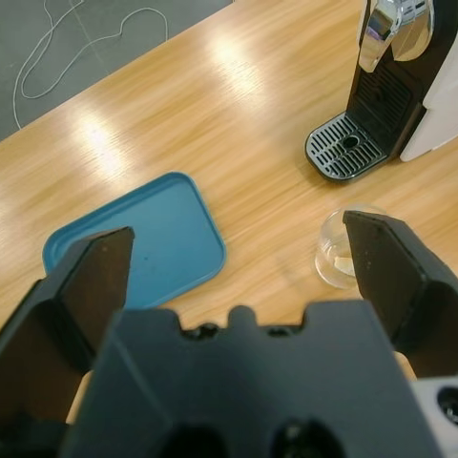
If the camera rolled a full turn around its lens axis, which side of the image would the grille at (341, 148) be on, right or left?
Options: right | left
right
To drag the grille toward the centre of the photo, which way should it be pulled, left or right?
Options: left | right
left
